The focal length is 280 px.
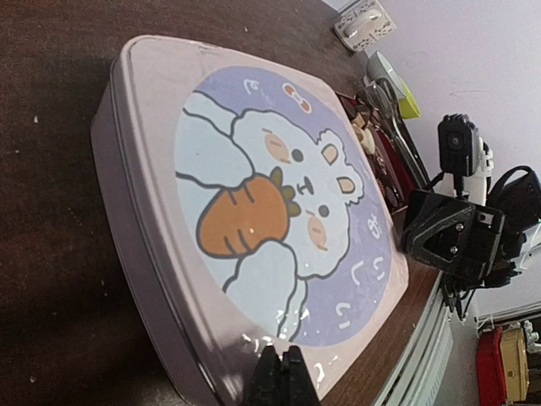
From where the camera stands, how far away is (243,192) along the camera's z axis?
0.113m

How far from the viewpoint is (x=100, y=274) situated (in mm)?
115

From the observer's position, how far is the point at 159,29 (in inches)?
7.43

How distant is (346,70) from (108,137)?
47.1 centimetres

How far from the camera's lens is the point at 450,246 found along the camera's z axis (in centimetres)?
21.8

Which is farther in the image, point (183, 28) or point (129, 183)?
point (183, 28)

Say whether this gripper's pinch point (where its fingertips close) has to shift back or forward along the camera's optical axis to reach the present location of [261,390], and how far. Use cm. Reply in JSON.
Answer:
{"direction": "back", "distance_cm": 2.8}

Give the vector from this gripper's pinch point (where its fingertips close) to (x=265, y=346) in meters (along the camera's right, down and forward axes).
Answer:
(-0.006, -0.003, 0.004)

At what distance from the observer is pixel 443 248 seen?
22.2cm

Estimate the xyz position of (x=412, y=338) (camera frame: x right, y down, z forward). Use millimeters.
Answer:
(171, 162, 312)

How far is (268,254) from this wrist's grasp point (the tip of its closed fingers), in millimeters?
41

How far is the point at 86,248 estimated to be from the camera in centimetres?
11.4

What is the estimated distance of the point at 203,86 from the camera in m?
0.117

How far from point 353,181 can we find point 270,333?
115 mm

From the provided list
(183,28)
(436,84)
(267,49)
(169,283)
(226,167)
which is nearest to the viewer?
(169,283)

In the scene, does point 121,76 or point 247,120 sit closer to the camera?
point 121,76

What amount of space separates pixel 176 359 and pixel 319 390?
63mm

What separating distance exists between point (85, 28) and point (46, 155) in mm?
106

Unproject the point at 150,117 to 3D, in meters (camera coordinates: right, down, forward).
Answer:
(-0.047, -0.035, 0.095)

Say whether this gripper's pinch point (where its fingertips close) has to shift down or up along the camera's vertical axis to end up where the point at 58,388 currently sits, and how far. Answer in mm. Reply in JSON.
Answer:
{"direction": "down", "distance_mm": 23}

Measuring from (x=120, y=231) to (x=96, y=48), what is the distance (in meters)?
0.133

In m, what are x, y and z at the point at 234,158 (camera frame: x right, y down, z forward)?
(-0.018, -0.022, 0.115)

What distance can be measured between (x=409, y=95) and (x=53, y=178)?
710 millimetres

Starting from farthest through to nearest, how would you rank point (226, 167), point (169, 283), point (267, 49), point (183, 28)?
point (267, 49), point (183, 28), point (226, 167), point (169, 283)

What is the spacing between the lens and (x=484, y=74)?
0.537 metres

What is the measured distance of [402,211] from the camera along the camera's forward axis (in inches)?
15.47

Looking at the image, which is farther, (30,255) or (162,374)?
(162,374)
